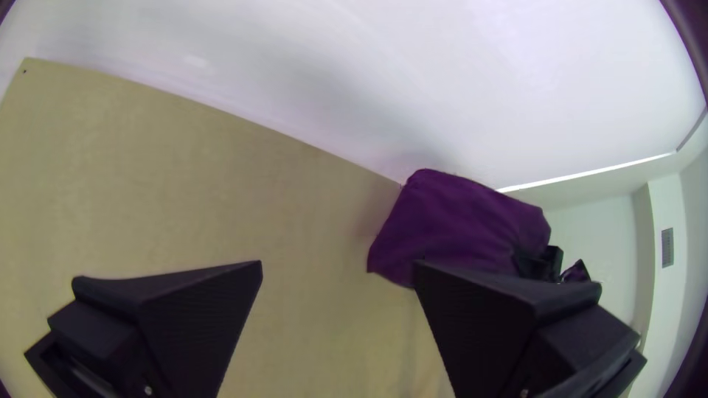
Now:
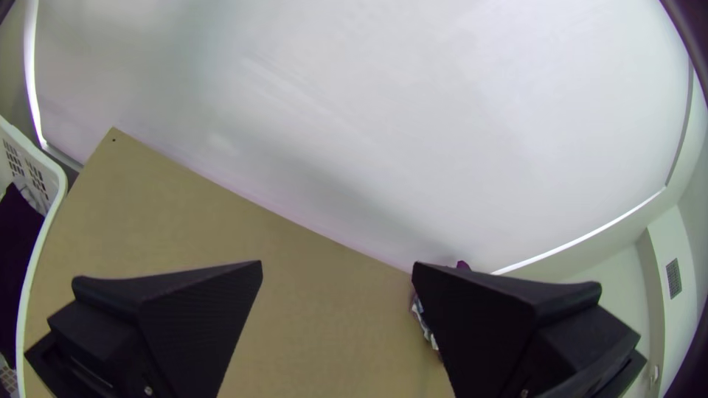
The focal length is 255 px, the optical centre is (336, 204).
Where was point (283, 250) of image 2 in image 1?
[232, 158]
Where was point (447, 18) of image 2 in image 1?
out of view
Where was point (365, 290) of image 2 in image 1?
[346, 206]
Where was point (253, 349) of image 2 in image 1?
hidden
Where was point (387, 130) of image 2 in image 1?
out of view
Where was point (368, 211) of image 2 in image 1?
[348, 103]
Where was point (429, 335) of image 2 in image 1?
hidden
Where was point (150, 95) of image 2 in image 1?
out of view
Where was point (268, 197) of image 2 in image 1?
[213, 91]
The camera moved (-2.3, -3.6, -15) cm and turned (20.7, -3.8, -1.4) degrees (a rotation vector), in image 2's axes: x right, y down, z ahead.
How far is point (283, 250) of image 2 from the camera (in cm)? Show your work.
Same point in image 1: (232, 158)
Lens distortion: too large to triangulate
Depth: about 52.1 cm
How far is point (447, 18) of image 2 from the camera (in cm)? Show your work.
Same point in image 1: out of view, so can't triangulate
Depth: about 24.9 cm
